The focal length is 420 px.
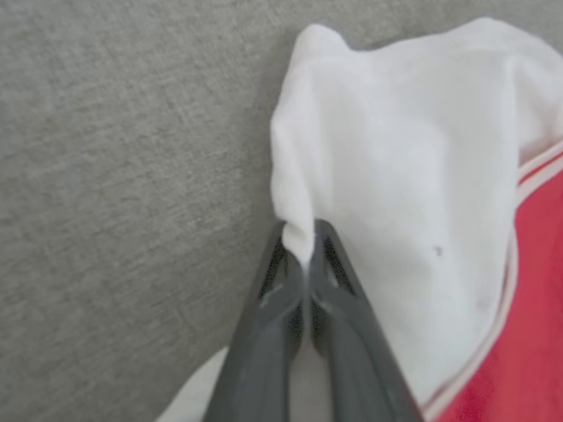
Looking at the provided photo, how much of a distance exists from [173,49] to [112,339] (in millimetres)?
86

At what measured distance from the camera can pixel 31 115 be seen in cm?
11.6

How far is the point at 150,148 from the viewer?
12.8 cm

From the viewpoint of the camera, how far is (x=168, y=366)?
12.1 centimetres

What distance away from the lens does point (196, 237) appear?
12.8 cm

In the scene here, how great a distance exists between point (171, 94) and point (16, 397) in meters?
0.090

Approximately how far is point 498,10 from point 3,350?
0.234 metres

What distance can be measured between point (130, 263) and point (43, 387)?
35 millimetres

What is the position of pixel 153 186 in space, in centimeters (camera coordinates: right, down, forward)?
(-3.8, -0.7, 12.7)

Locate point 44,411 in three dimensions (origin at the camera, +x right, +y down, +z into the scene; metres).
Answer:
(-0.058, 0.049, 0.111)

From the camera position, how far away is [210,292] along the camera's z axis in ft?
0.418

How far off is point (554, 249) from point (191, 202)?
0.524ft

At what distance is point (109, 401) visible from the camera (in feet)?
0.379

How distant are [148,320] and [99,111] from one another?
6.1cm

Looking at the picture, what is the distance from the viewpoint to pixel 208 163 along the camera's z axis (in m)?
0.133

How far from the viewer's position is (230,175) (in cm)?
13.5

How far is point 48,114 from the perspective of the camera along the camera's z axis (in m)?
0.118

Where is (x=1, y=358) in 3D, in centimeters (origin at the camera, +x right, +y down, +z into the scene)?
(-6.8, 3.6, 10.9)
